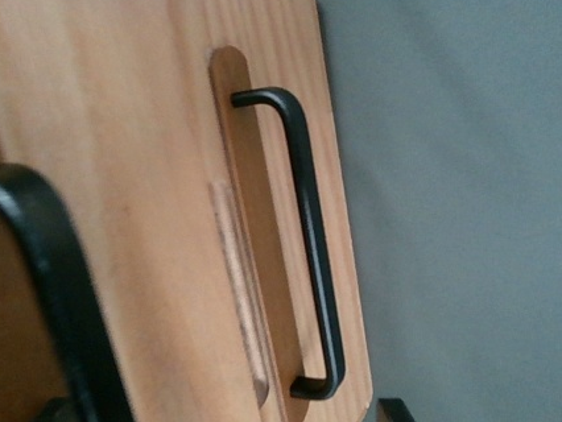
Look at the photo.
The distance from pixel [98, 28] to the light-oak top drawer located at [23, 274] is 9.9 centimeters.
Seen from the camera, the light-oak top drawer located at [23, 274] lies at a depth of 12.8 centimeters.
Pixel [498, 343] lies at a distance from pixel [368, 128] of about 17.9 centimeters.
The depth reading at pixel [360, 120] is 36.4 centimeters.
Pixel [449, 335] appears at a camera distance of 38.1 centimeters.
